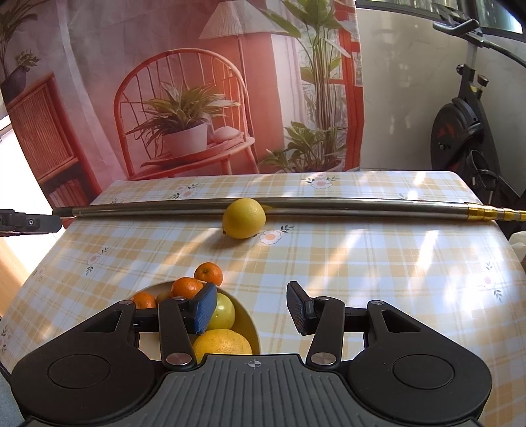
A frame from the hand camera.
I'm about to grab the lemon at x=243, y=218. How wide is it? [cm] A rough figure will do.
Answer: 6 cm wide.
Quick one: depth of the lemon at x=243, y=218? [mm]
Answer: Looks like 327 mm.
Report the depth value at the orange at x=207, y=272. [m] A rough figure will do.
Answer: Approximately 0.28 m.
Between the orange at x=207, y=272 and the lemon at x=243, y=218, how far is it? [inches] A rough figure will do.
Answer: roughly 3 in
